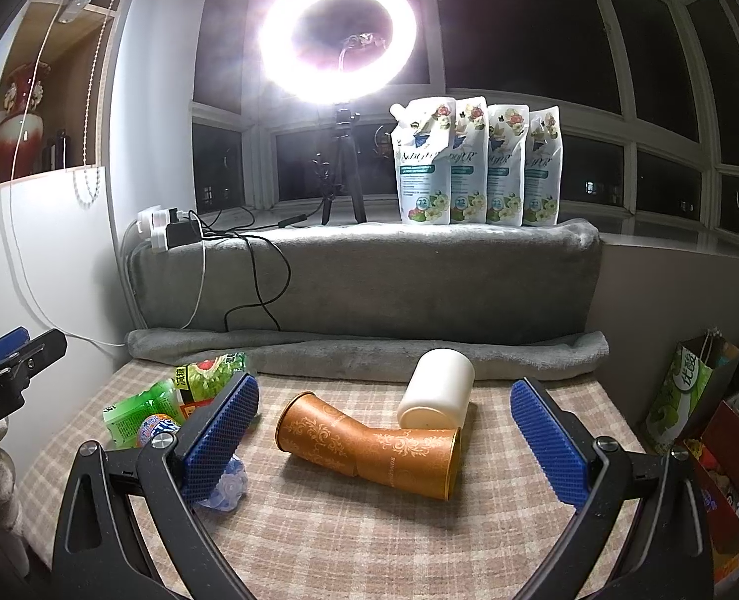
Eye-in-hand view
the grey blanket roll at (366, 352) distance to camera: 41.3 centimeters
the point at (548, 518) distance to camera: 18.6 centimeters
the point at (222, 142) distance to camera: 90.1 centimeters
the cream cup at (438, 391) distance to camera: 28.9 centimeters
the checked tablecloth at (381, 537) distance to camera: 20.1 centimeters
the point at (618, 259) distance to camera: 35.1 centimeters
